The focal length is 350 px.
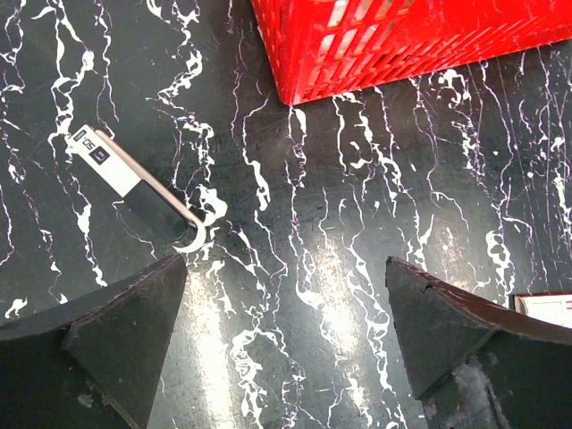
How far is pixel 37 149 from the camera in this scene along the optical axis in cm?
34.0

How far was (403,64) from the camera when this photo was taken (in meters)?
0.320

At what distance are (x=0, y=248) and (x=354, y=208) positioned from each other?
0.352 m

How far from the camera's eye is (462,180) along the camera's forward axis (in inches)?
15.33

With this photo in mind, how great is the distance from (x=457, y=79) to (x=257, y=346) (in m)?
0.368

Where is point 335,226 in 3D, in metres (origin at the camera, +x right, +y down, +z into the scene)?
(0.051, 0.009, 0.370)

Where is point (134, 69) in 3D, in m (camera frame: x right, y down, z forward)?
(-0.157, -0.153, 0.356)

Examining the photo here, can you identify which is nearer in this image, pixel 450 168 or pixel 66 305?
pixel 66 305

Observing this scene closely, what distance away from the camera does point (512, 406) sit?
6.7cm

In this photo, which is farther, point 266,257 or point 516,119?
point 516,119

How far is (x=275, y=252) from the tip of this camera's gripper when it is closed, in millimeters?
212

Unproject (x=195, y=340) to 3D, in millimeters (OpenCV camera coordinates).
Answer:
(-92, 123, 346)

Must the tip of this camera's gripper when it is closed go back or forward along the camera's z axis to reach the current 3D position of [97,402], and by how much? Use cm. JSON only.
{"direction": "back", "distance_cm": 6.7}

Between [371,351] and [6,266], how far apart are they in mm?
371

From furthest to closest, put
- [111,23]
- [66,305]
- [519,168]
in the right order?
[519,168] → [111,23] → [66,305]

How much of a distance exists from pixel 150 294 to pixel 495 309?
0.330ft

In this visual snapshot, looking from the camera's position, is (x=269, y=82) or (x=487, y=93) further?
(x=487, y=93)

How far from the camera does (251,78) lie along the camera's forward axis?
14.54 inches

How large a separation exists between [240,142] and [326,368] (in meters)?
0.251

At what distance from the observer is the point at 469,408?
0.265ft

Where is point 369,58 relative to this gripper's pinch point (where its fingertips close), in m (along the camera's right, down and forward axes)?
(0.069, -0.149, 0.132)

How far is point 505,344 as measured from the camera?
68mm

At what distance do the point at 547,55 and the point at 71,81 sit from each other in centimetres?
53.6

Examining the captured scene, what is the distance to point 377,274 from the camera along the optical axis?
1.218 ft

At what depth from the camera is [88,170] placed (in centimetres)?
34.5

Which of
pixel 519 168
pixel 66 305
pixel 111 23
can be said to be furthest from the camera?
pixel 519 168

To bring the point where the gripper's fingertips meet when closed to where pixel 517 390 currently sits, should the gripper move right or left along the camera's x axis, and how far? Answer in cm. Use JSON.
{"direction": "right", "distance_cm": 4.5}
